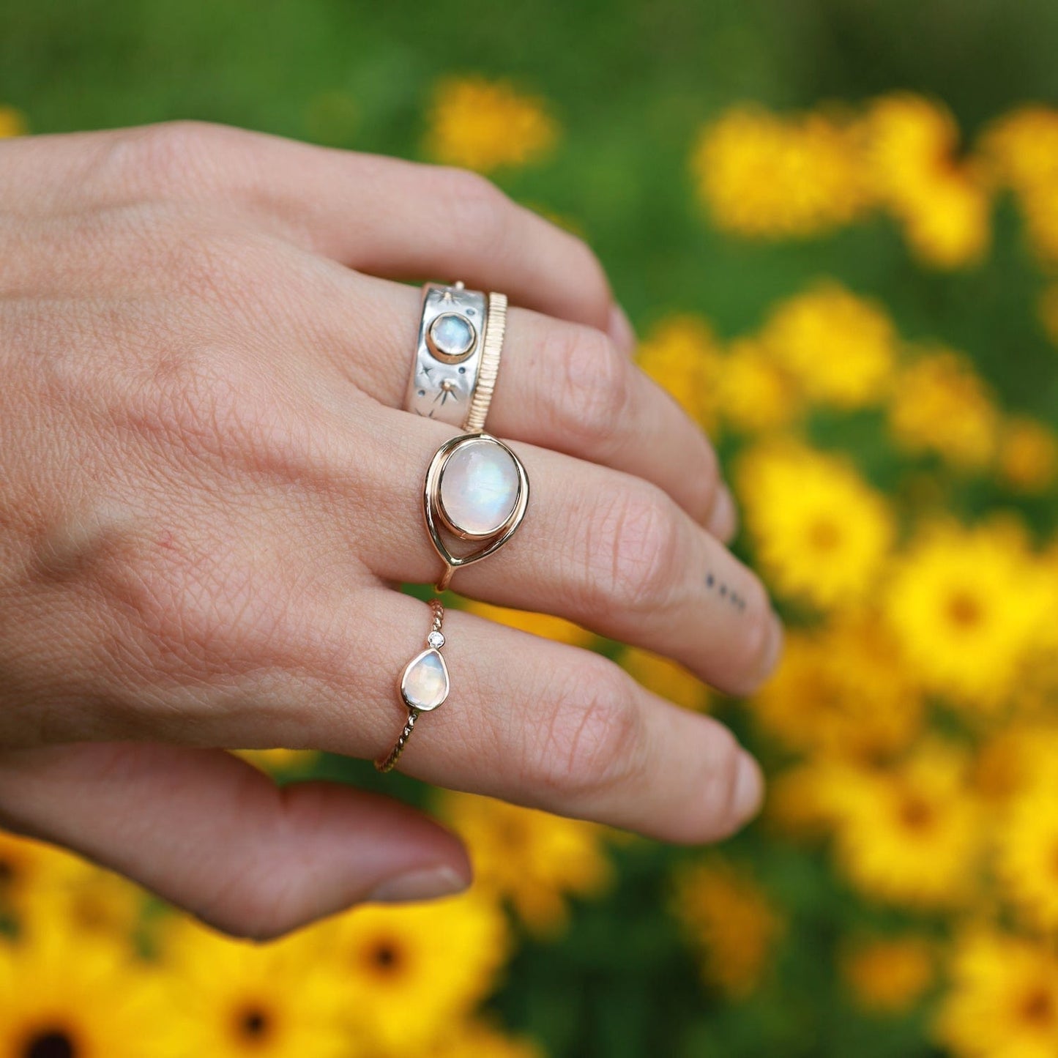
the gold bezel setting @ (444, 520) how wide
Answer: 1.1 cm
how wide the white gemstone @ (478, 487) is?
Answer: 0.8 cm
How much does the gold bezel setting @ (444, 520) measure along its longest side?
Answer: 1.7 cm
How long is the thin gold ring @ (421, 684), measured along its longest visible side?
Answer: 1.8 cm
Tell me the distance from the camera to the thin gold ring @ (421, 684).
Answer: 16.8 cm
